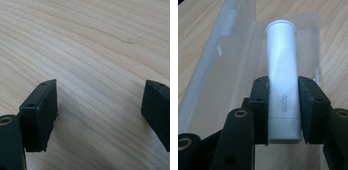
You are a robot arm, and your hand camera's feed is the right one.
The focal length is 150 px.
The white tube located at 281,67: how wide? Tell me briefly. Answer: Around 1.8 cm, I'd say.
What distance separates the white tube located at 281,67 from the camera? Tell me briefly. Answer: Roughly 10.1 cm from the viewpoint.
